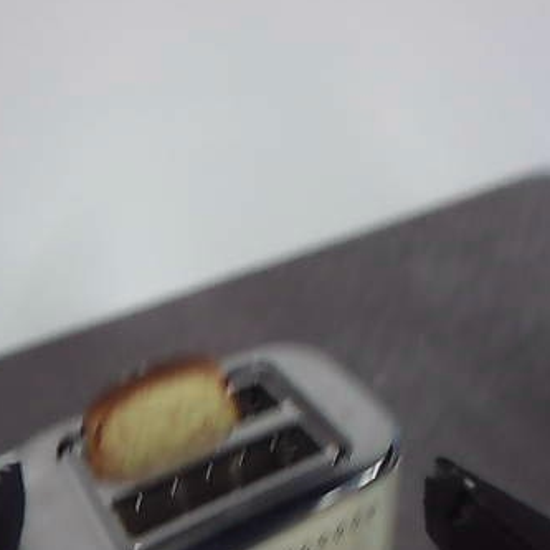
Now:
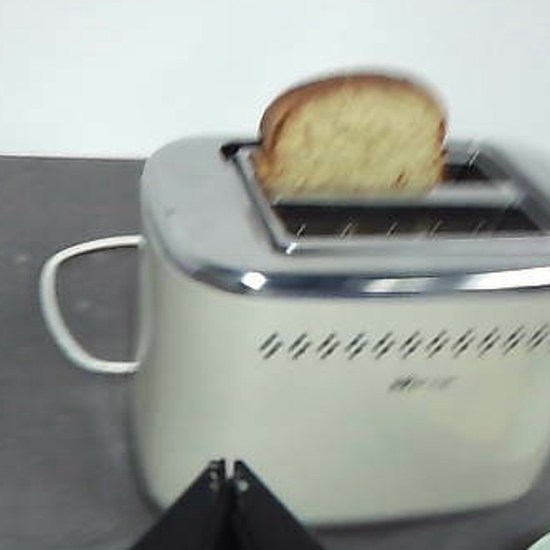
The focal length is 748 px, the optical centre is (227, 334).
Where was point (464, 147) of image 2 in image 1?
[247, 369]
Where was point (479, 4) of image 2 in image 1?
[237, 146]
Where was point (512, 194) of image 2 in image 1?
[291, 413]
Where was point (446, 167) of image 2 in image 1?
[238, 395]
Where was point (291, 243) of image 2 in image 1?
[135, 544]
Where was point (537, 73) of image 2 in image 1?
[305, 177]
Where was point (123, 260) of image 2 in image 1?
hidden
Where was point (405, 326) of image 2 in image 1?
out of view
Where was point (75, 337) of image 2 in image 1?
out of view
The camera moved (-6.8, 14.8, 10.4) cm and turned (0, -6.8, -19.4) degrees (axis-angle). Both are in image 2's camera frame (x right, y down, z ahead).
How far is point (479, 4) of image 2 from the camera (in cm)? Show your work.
Match in image 1: (237, 146)
Lens distortion: small
With the camera's turn undone = (237, 146) rotated by (0, 6.8, 19.4) degrees = (388, 173)
Parallax in y = 173 − 4 = 169 px
Pixels from centre = 173 − 334 = -161 px
Depth = (focal length × move down − pixels from centre × move ahead) ÷ parallax = (748 × 14.8 − (-161) × 10.4) ÷ 169 = (11070.4 − (-1674.4)) ÷ 169 = 12744.8 ÷ 169 = 75.4 cm
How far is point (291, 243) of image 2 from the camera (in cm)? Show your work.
Match in image 1: (135, 544)
Lens distortion: small
With the camera's turn undone = (135, 544) rotated by (0, 6.8, 19.4) degrees = (159, 514)
Parallax in y = 514 − 243 = 271 px
Pixels from centre = 514 − 334 = 180 px
Depth = (focal length × move down − pixels from centre × move ahead) ÷ parallax = (748 × 14.8 − 180 × 10.4) ÷ 271 = (11070.4 − 1872) ÷ 271 = 9198.4 ÷ 271 = 33.9 cm
